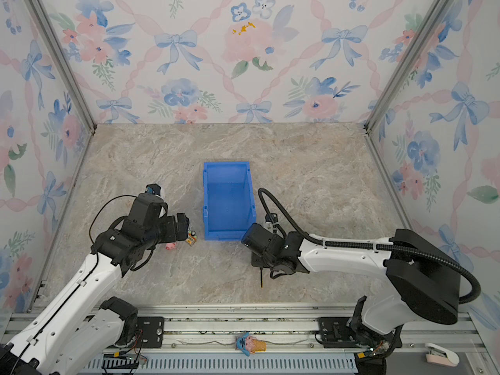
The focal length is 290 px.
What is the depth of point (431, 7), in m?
0.87
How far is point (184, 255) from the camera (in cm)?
88.7
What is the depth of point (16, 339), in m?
0.42
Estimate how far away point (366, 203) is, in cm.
99.4
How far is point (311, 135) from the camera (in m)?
1.20
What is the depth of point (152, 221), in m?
0.62
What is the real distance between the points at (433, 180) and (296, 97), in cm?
53.2
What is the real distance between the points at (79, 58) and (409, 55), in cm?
112.3
